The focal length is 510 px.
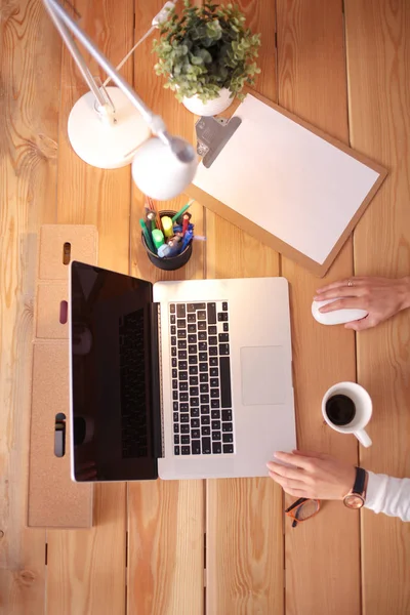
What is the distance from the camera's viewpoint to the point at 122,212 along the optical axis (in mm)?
1124

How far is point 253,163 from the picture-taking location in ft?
3.61

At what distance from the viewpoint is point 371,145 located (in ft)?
3.68

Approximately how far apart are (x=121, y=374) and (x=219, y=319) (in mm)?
244

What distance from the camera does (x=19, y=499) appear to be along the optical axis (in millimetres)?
1078

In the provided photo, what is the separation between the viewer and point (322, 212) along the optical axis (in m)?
1.10

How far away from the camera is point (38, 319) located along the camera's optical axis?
3.51 feet

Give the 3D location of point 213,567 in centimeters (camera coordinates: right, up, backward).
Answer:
(2, -53, -105)

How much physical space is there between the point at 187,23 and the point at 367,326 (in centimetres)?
68

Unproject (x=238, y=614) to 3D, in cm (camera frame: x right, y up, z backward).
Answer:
(7, -62, -104)

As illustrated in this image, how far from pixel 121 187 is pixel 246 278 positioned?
0.34m

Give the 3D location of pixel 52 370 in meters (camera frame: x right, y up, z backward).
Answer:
(-0.31, -0.13, -1.06)

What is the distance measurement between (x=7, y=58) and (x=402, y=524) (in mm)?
1313

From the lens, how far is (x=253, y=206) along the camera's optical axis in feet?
3.61

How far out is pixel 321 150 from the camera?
1.11 m

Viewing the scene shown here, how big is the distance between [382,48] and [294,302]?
1.98ft

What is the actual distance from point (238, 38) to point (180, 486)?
34.2 inches

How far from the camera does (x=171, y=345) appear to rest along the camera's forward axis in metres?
1.06
